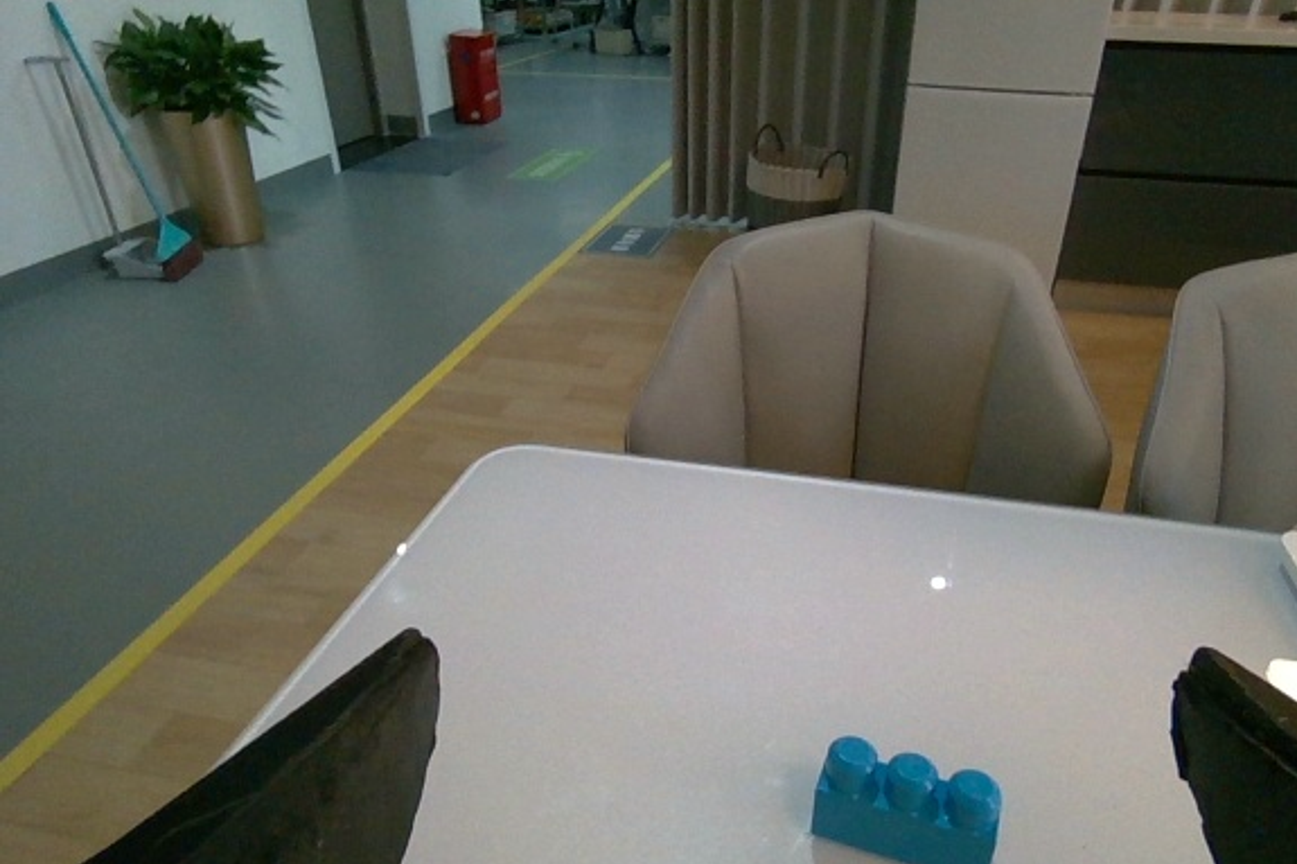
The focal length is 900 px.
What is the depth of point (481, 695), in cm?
58.5
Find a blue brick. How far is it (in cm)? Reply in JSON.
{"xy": [880, 806], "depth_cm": 45.6}
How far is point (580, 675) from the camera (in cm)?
60.3
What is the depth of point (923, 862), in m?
0.465
